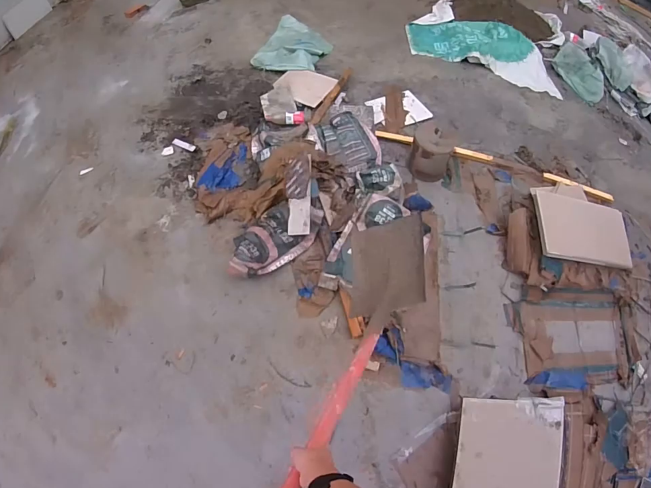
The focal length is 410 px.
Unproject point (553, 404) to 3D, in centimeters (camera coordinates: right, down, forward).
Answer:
(83.4, 53.2, 121.8)

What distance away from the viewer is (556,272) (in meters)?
1.590

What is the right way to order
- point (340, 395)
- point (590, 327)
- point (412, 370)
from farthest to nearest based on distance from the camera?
point (590, 327), point (412, 370), point (340, 395)

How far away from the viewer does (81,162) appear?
1.892m

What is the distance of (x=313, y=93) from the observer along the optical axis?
85.37 inches

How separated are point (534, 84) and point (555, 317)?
1.759 m

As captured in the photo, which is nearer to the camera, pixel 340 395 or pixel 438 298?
pixel 340 395

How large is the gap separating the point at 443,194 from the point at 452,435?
3.500 feet

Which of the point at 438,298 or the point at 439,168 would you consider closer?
the point at 438,298

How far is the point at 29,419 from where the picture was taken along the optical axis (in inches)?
47.20

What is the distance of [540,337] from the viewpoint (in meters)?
1.514

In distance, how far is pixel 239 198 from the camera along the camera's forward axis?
1753 mm

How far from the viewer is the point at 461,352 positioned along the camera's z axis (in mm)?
1460

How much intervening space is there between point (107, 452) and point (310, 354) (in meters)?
0.828

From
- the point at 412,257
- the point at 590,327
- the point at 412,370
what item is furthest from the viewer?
the point at 590,327

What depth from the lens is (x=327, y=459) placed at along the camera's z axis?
2.071 feet

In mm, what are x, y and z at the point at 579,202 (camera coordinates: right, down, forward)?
(1334, -228, 1836)

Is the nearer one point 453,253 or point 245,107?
point 453,253

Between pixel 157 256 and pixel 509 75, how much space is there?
2.518m

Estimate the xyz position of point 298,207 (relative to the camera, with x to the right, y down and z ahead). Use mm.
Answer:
(-102, -137, 1568)

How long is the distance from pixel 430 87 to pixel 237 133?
1195 millimetres

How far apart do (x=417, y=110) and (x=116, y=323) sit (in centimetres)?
183.5

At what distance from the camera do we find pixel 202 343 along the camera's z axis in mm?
1430
